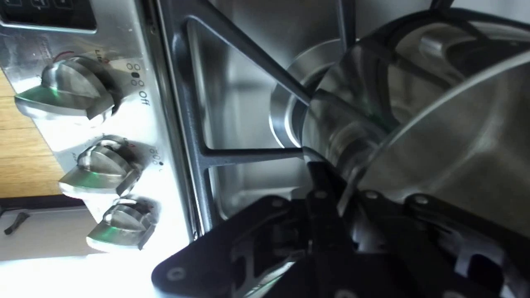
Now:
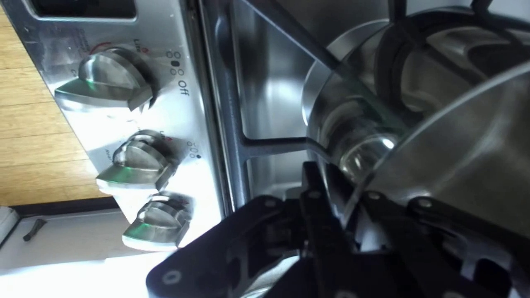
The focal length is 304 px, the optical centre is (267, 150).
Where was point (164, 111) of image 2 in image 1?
[126, 119]
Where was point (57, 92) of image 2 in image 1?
[19, 98]
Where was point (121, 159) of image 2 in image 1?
[86, 163]
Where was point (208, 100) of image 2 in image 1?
[171, 110]
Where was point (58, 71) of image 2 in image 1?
[24, 75]
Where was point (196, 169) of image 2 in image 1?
[160, 175]
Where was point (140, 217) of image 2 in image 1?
[107, 219]
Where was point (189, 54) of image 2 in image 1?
[149, 66]
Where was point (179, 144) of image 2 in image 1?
[142, 151]
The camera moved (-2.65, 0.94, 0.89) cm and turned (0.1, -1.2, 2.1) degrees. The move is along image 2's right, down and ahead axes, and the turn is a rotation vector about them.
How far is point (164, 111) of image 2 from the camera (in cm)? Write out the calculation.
Match in image 1: (126, 119)
Lens distortion: small
With the camera's turn undone = (126, 119) rotated by (-0.1, 1.2, -2.1) degrees = (133, 125)
Parallax in x = 133 - 164 = -31 px
Pixels from centre = 133 - 267 = -134 px
Depth = (focal length · move right - pixels from centre · move ahead) / parallax = (304 · (-2.65) - (-134) · 0.89) / (-31) = (-805.6 - (-119.26)) / (-31) = -686.34 / (-31) = 22.1 cm
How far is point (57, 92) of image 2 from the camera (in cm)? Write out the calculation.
Match in image 1: (19, 98)
Lens distortion: small
With the camera's turn undone = (19, 98) rotated by (-0.1, 1.2, -2.1) degrees = (28, 108)
Parallax in x = 28 - 57 = -29 px
Pixels from centre = 28 - 267 = -239 px
Depth = (focal length · move right - pixels from centre · move ahead) / parallax = (304 · (-2.65) - (-239) · 0.89) / (-29) = (-805.6 - (-212.71)) / (-29) = -592.89 / (-29) = 20.4 cm
